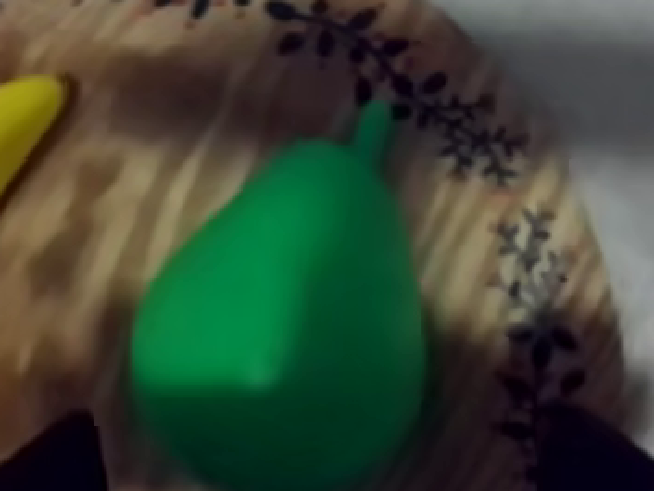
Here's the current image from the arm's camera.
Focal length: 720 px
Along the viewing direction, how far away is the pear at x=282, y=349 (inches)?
5.3 in
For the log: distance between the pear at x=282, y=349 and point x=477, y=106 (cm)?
8.0 cm
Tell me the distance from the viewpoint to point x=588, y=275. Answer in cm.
16.8 cm
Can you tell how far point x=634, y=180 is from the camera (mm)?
182 mm
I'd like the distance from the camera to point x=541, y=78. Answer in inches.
7.3 in
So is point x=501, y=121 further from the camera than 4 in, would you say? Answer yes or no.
Yes
